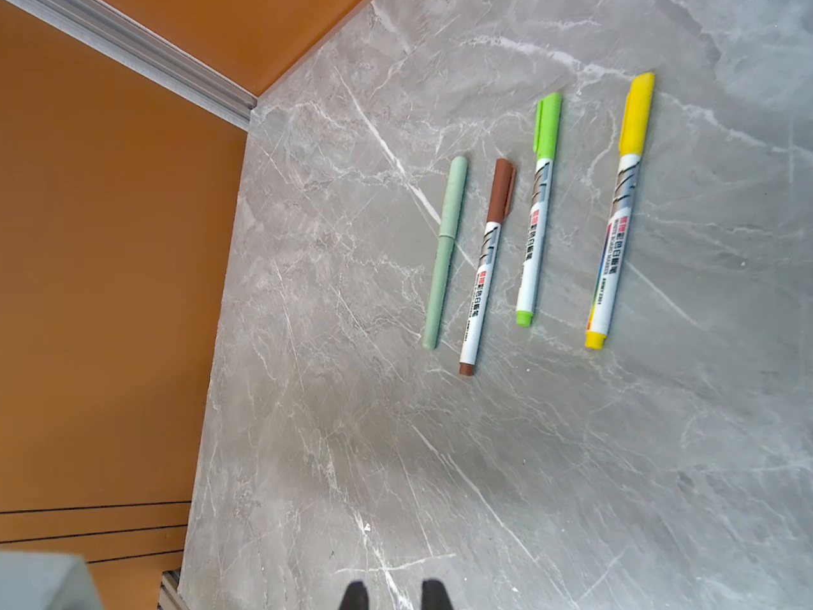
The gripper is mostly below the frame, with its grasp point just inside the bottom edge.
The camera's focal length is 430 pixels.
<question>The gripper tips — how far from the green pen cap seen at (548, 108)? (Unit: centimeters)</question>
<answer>28.9</answer>
